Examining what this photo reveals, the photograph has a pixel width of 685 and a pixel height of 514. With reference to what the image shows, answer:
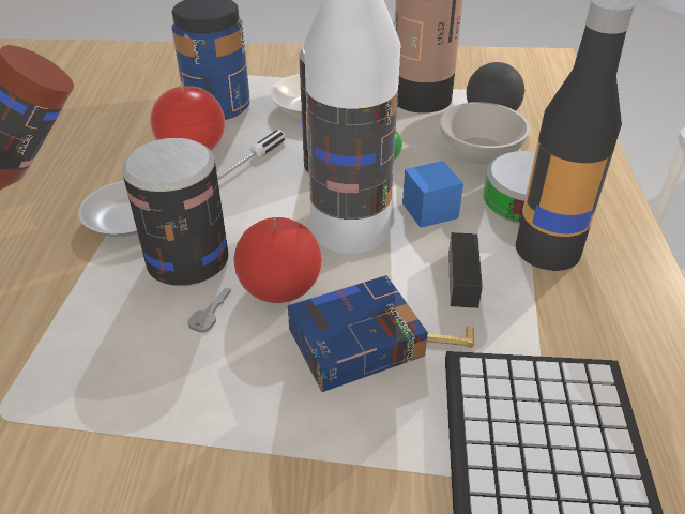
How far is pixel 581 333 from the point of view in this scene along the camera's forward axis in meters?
0.558

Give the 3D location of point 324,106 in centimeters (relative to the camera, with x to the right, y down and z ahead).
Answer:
(-1.4, -11.9, 54.0)

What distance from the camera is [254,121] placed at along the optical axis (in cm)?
81.1

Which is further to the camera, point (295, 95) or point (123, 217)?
point (295, 95)

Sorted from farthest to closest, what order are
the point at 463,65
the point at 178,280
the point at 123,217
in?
the point at 463,65
the point at 123,217
the point at 178,280

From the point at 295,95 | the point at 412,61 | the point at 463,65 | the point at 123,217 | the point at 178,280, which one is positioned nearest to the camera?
the point at 178,280

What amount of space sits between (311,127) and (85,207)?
248 millimetres

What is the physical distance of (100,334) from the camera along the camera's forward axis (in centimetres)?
55.7

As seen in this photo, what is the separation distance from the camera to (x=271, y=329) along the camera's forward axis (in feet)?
1.843

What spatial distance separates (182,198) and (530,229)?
299mm

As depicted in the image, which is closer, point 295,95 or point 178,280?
point 178,280

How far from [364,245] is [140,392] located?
235mm

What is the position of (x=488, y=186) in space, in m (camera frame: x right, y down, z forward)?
(0.143, -0.069, 0.671)

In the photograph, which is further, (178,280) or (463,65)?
(463,65)

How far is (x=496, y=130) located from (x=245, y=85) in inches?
11.65

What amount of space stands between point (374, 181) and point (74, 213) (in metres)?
0.308

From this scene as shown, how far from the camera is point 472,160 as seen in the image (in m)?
0.724

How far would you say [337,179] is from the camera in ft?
1.901

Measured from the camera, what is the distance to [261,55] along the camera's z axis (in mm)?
947

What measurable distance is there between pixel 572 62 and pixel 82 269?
68.6 centimetres

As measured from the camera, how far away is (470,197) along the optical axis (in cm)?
69.8

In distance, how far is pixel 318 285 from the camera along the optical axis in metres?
0.601

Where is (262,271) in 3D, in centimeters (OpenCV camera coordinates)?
(-6.3, 1.1, 54.1)
